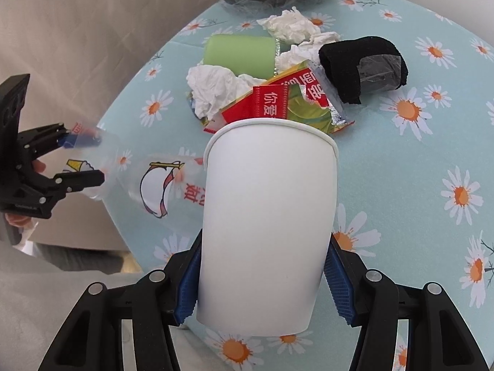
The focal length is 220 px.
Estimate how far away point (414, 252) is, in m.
0.148
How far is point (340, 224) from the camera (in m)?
0.177
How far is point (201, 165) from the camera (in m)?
0.235
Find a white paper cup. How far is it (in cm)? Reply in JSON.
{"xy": [272, 171], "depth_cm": 8.1}
